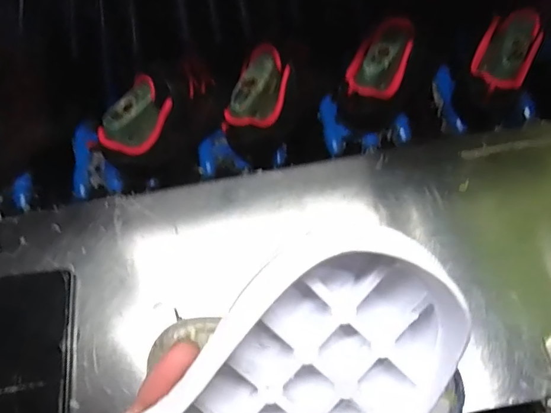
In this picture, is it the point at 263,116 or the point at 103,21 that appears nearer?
the point at 263,116

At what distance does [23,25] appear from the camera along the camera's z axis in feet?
1.881

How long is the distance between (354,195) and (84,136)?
315 millimetres

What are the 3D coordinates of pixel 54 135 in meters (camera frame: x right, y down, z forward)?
(-0.245, -0.079, 0.500)

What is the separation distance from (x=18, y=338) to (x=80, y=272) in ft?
0.238

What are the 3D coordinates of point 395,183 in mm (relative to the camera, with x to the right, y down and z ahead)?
(115, -22, 431)

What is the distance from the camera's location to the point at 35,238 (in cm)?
43.1

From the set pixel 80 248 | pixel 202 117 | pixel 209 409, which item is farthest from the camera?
pixel 202 117

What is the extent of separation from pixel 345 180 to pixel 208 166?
0.152m

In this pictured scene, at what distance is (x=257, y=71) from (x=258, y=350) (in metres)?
0.333

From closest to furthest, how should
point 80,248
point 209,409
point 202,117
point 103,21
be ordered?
point 209,409 → point 80,248 → point 202,117 → point 103,21

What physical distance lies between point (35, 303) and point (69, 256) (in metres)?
0.050

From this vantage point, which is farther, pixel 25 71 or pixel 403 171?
pixel 25 71

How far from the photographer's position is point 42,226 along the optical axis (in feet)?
1.426

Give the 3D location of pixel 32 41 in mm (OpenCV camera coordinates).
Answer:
(-303, -207, 562)

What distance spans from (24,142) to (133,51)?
17.3 centimetres

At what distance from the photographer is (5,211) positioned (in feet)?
1.605

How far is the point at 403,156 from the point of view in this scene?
17.68 inches

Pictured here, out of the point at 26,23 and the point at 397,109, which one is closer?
the point at 397,109

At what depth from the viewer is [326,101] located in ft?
1.677

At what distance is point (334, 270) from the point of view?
143 mm

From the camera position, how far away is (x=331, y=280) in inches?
5.64

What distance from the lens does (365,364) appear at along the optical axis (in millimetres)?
141
